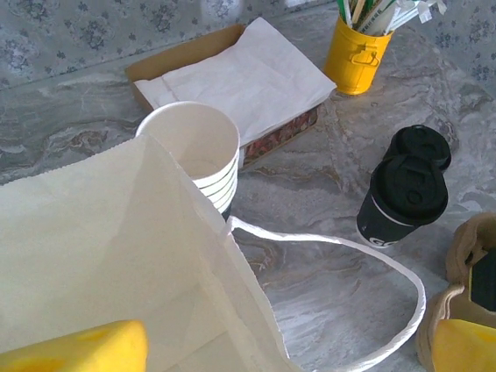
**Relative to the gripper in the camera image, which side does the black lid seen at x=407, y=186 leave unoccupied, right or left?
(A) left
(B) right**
(A)

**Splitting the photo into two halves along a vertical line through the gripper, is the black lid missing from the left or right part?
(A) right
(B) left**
(B)

